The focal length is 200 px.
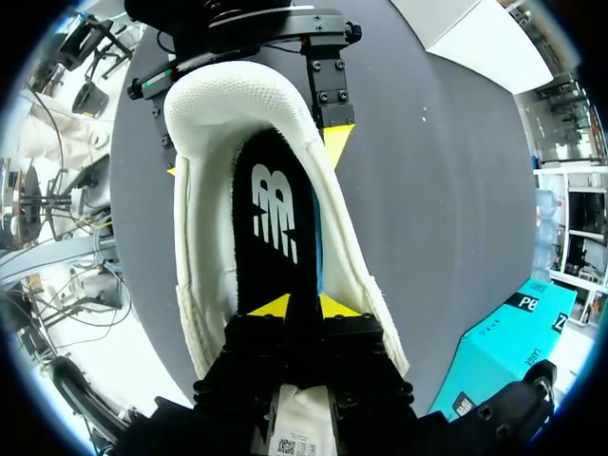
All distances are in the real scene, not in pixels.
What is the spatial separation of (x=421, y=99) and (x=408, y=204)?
12.3 cm

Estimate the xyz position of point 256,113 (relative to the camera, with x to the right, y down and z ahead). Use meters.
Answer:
(-0.017, -0.039, 0.062)

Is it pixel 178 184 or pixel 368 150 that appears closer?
pixel 178 184

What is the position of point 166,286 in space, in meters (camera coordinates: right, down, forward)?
(-0.135, 0.062, 0.156)

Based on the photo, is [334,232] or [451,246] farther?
[451,246]

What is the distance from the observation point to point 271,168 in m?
0.111

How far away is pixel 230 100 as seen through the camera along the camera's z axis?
0.054 m

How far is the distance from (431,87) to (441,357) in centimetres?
36.3

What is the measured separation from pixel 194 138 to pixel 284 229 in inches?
2.80

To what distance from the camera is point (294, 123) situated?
0.063 metres

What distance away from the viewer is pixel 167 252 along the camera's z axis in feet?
0.506

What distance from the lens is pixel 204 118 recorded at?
0.059 m

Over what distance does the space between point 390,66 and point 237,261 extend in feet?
0.794

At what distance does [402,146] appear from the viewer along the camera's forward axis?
16.4cm

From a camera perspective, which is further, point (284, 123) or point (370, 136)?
point (370, 136)

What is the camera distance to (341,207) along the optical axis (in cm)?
8.6

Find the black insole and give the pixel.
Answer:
(276, 210)

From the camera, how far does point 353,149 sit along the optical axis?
0.526 feet
